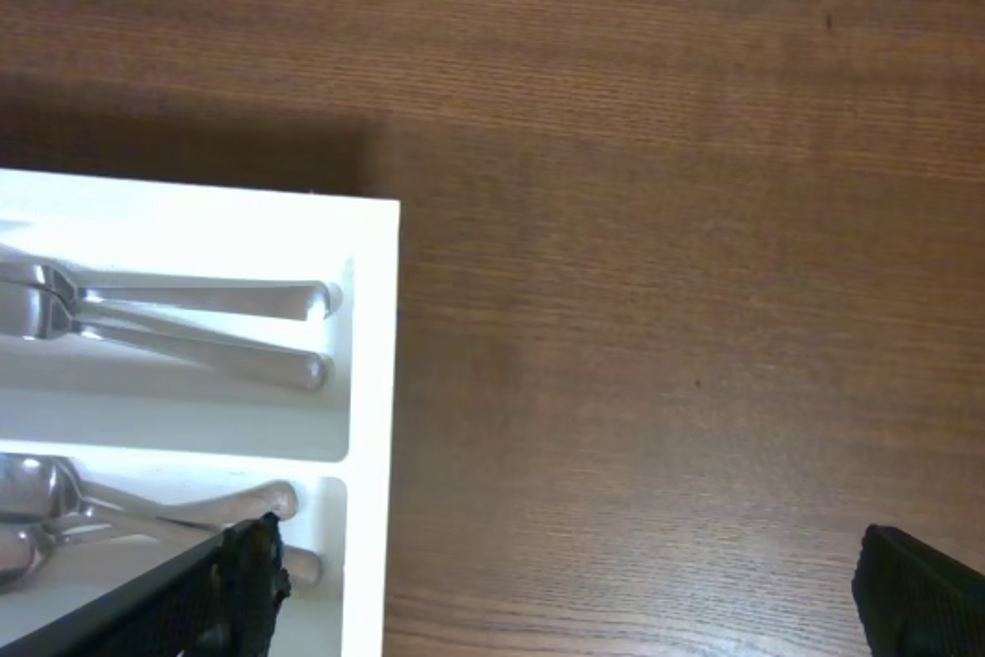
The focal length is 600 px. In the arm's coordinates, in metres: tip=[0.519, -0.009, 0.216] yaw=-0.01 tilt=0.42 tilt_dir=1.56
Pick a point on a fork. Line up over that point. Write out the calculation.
Fork: pixel (25, 312)
Where the gripper would land: (567, 397)
Gap right in the image ≈ -0.273 m
Gap up in the image ≈ 0.040 m
Image right, in the arm's axes = (cos(yaw), sin(yaw)) = (cos(-0.01), sin(-0.01)) = (1.000, -0.010)
Image up, in the arm's axes = (-sin(yaw), cos(yaw)) = (0.010, 1.000)
Move = gap right × image right + gap up × image up = -0.273 × (1.000, -0.010) + 0.040 × (0.010, 1.000) = (-0.273, 0.043) m
Goal = tip + move = (0.519, -0.009) + (-0.273, 0.043) = (0.246, 0.034) m
Length of the move = √((-0.273)² + 0.043²) = 0.276 m
Lined up already (within 0.02 m)? 0.276 ≥ 0.02, so no
